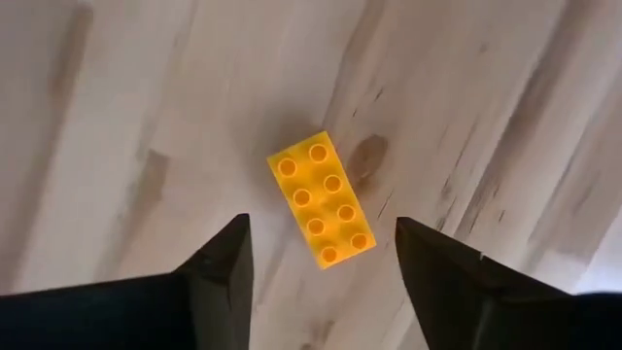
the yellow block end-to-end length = 63 millimetres
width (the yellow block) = 31 millimetres
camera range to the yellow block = 155 millimetres
